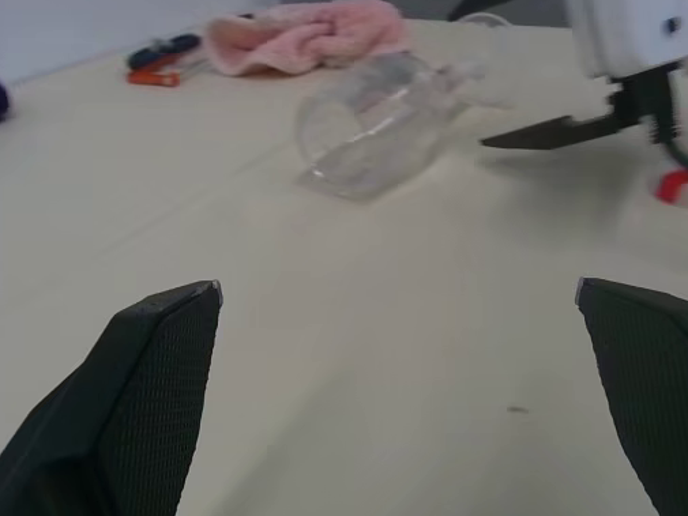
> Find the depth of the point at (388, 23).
530 mm
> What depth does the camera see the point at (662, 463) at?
76 mm
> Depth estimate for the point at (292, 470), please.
175 mm
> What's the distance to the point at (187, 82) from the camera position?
559 mm
